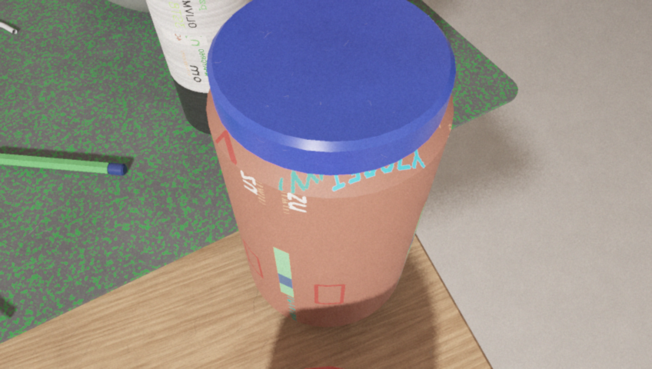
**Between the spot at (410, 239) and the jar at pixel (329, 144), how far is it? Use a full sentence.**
The distance of the jar at pixel (329, 144) from the spot at (410, 239) is about 88 millimetres.

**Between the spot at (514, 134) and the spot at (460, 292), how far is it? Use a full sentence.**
The distance of the spot at (460, 292) from the spot at (514, 134) is about 573 millimetres.

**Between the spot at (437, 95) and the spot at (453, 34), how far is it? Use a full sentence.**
The distance of the spot at (453, 34) from the spot at (437, 95) is about 272 millimetres.

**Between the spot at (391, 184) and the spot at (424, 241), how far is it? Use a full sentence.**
The distance of the spot at (424, 241) from the spot at (391, 184) is about 1143 millimetres.

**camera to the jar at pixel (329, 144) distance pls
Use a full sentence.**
In camera coordinates, the jar at pixel (329, 144) has a depth of 130 millimetres.

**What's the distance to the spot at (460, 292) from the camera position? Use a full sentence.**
The camera sees the spot at (460, 292) at a depth of 1173 millimetres.

